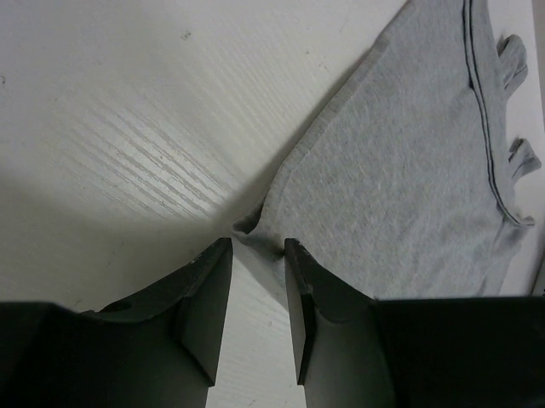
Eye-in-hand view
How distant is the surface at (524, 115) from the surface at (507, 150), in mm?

Close to 69 mm.

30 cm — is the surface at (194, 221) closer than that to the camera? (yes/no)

yes

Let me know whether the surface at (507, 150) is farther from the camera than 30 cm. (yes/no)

yes

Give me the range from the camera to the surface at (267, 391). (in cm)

Roughly 18.9 cm from the viewpoint.

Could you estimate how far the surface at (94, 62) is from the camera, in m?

That's 0.109 m.

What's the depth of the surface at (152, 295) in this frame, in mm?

Close to 83 mm.

